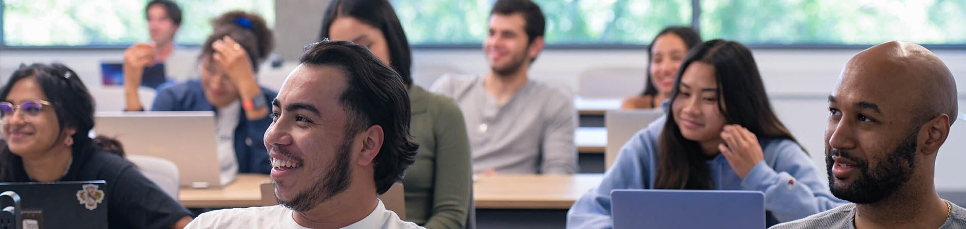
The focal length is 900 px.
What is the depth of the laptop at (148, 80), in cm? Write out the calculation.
Endpoints: (100, 74), (165, 75)
True size ≈ 38.2 cm
Apparent size = √((165 - 100)² + (75 - 74)²) = 65 px
Distance = focal length · true size / apparent size = 900 · 38.2 / 65 = 528.9 cm
